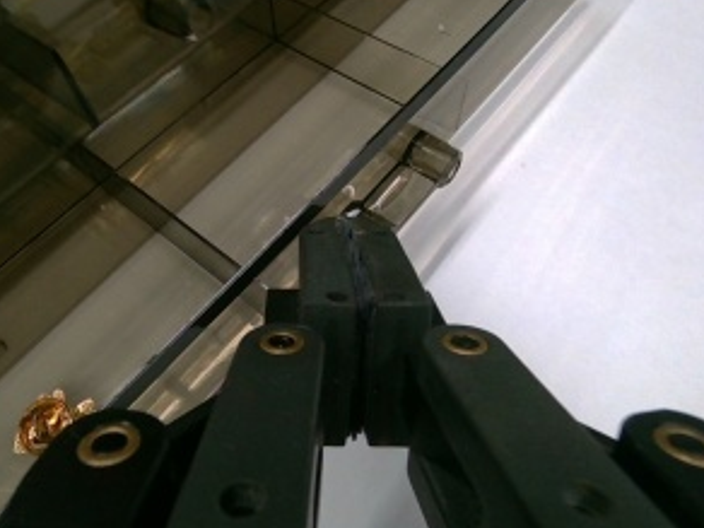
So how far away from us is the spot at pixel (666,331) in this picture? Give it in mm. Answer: About 121 millimeters.
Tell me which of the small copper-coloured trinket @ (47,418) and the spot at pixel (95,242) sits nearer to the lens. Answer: It's the small copper-coloured trinket @ (47,418).
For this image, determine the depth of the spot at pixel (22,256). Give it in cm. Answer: 12.8 centimeters or so.
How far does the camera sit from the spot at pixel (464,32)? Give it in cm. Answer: 17.0 centimeters.
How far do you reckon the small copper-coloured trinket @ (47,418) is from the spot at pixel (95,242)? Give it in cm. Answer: I get 4.5 centimeters.
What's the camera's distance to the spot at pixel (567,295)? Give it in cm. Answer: 12.5 centimeters from the camera.
